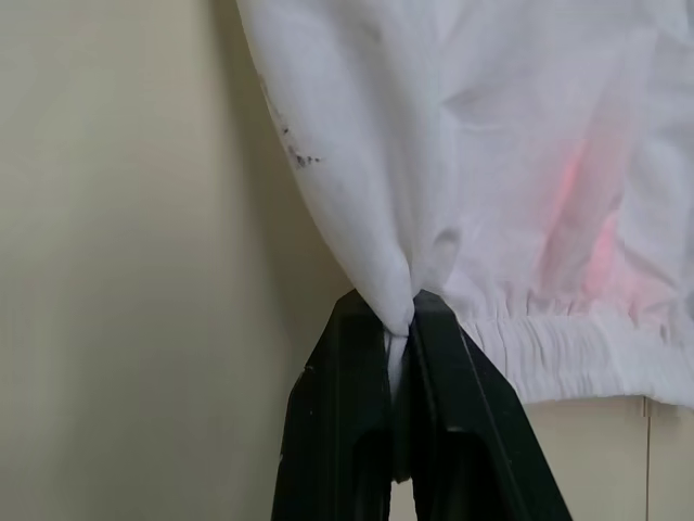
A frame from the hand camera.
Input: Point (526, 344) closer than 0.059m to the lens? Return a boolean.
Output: False
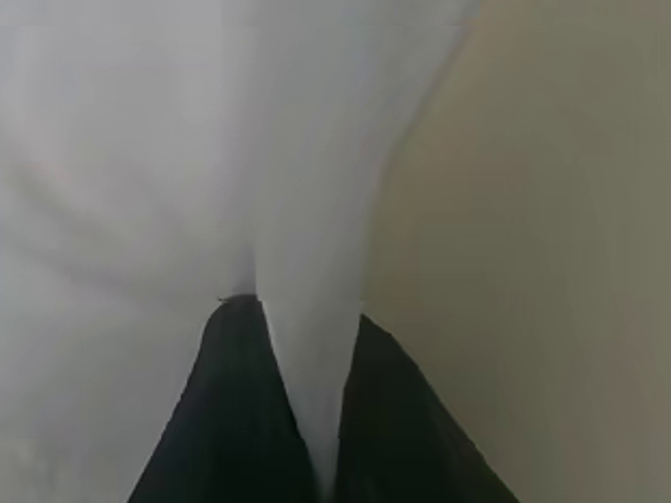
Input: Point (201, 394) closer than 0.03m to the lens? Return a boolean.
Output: False
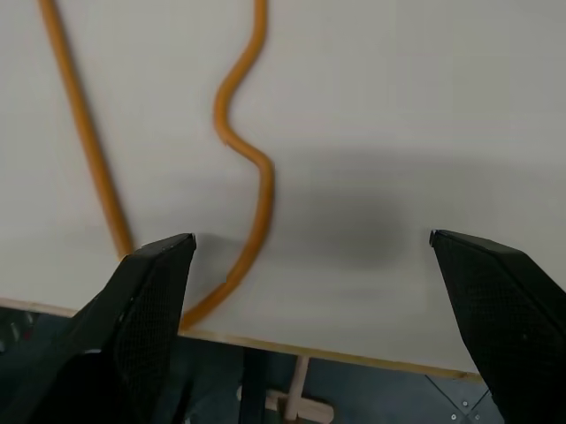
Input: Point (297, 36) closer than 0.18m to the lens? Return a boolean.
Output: True
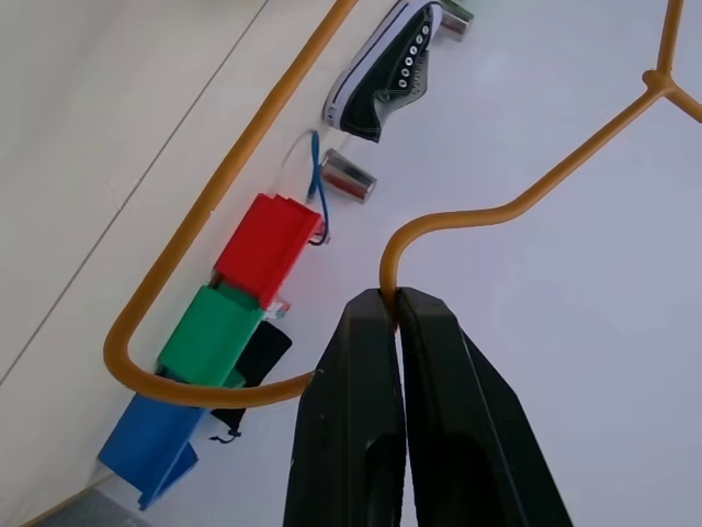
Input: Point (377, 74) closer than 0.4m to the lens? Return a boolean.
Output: False
